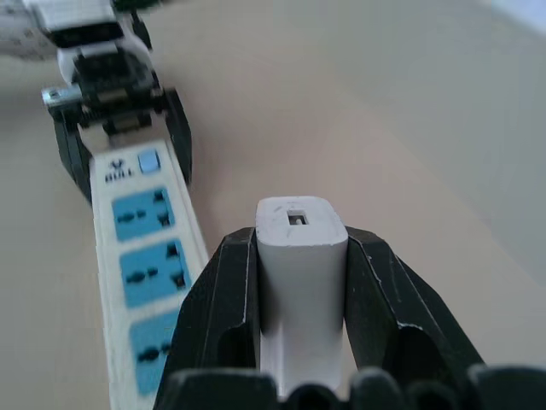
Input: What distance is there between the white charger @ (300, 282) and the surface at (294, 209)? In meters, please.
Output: ~0.021 m
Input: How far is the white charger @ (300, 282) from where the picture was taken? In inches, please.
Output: The white charger @ (300, 282) sits about 3.1 in away.
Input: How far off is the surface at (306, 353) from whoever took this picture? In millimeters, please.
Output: That's 88 mm.
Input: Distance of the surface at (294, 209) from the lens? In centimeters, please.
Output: Looks like 9.2 cm.
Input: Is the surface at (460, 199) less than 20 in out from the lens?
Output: Yes
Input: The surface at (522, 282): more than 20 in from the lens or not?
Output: No
